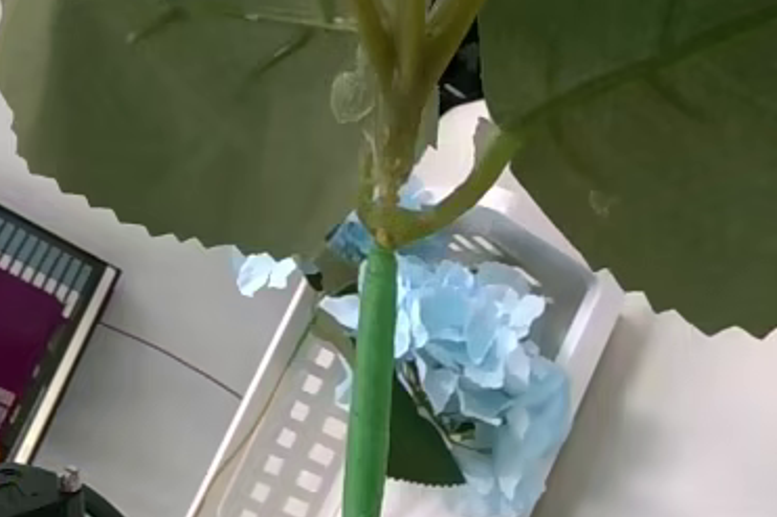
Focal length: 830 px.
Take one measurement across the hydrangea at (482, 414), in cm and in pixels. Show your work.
Physical size ≈ 15.0 cm
Edge pixels: (482, 264), (482, 515)
Apparent size = 515 - 264 = 251 px
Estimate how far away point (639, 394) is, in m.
0.479
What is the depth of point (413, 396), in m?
0.449
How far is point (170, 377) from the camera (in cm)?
213.0
